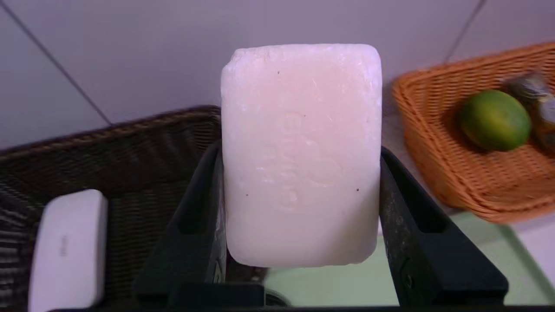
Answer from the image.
A grasp on the small white bar requires a jaw opening of about 6.3cm.
Taking its longest dimension, the small white bar measures about 8.9cm.
Depth-wise, of the flat white case and the small white bar, the nearer is the small white bar.
The distance from the flat white case located at [67, 251] to the small white bar located at [301, 156] is 30.5cm.
